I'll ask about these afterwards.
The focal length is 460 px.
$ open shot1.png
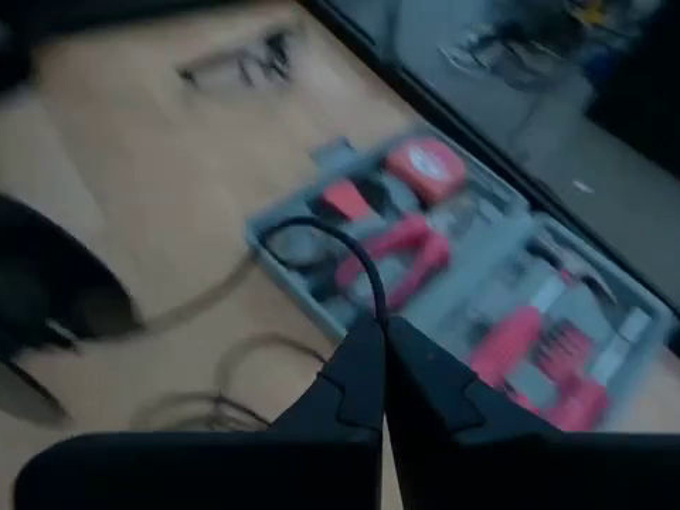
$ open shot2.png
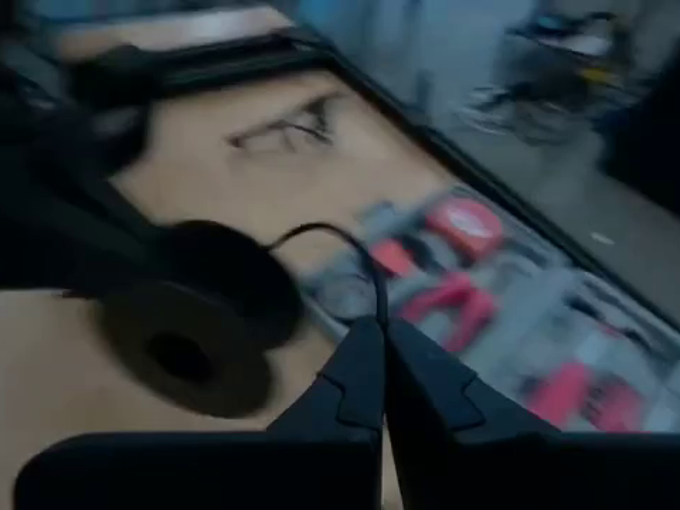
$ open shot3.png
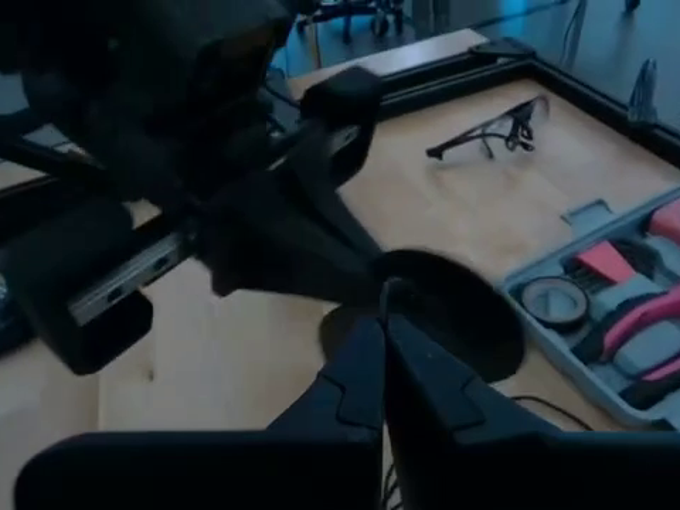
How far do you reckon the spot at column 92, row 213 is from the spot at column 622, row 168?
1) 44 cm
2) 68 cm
1
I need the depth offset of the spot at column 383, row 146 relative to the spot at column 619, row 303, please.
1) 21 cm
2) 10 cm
1
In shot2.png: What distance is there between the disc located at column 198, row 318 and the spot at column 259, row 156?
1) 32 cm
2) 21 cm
1
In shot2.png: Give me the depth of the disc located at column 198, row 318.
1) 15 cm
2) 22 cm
1
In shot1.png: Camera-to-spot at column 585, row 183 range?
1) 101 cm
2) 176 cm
2
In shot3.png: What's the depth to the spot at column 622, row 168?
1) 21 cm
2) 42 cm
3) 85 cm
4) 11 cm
2
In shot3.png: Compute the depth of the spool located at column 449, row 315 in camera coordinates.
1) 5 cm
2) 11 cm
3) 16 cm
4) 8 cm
3
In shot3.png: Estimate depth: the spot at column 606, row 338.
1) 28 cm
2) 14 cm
1
